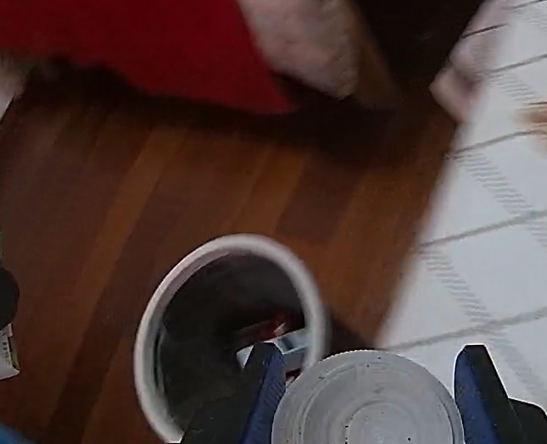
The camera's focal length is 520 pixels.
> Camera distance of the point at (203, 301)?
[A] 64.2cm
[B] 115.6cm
[A]
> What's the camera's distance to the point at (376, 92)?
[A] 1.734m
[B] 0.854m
[B]
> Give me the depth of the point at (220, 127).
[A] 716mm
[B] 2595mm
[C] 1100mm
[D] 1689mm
[C]
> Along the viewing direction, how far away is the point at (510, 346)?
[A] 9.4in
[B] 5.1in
[A]
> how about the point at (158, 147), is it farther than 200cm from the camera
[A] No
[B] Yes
[A]
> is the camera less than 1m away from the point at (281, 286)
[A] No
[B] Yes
[B]
